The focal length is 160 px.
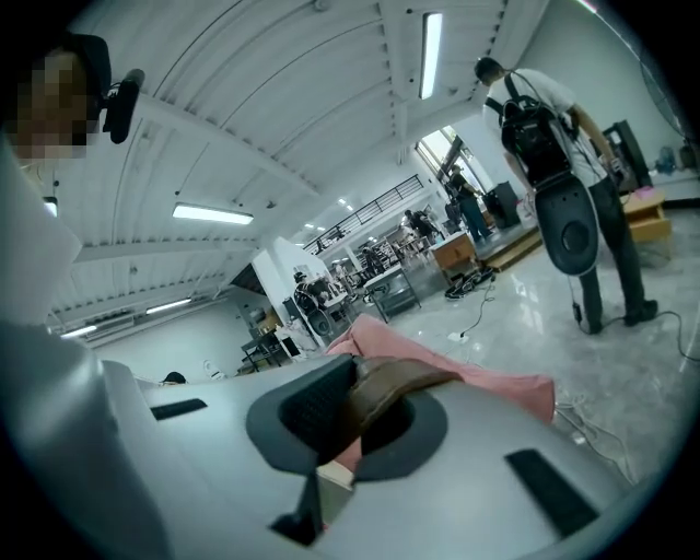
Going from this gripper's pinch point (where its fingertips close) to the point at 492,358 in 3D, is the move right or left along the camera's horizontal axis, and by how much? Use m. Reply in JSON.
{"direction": "right", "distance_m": 1.045}

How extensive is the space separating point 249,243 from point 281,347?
8.266ft

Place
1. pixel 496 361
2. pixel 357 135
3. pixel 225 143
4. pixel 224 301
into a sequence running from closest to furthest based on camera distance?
pixel 496 361
pixel 225 143
pixel 357 135
pixel 224 301

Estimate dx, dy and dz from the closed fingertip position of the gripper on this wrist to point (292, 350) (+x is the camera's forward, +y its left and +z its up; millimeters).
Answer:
(2961, 1179, -1429)

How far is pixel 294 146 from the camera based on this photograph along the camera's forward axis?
174.7 centimetres

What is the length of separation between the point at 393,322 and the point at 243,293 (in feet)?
15.852

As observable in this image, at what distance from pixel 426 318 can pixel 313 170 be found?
112.03 inches

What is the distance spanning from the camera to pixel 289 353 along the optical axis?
3110 mm

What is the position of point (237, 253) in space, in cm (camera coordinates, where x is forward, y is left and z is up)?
(355.0, 277.0, 58.5)

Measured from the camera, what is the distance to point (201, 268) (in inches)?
119.09

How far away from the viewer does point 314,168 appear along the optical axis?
2387mm

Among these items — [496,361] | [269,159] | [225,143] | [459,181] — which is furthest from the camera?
[459,181]

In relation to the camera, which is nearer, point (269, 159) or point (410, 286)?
point (269, 159)

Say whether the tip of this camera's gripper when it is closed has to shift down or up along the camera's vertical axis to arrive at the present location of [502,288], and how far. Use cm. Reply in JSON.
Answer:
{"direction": "down", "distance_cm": 7.9}

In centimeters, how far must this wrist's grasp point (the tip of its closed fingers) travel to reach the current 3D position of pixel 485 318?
185.3

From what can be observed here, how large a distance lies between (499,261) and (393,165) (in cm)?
428.1

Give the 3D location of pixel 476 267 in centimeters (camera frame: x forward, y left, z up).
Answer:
(217.2, -190.6, 14.9)

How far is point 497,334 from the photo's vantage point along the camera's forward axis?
1.084 metres

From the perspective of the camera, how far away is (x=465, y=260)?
226.7 centimetres

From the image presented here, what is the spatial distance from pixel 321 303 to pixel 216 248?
7.343 feet

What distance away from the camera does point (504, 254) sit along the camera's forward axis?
2.014m

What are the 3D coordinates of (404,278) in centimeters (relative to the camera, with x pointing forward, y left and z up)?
(265.5, -87.0, -2.0)

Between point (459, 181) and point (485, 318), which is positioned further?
point (459, 181)

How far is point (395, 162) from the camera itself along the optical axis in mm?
4501

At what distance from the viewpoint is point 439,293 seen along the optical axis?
8.211ft

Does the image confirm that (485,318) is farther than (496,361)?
Yes

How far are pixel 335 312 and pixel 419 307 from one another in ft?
5.168
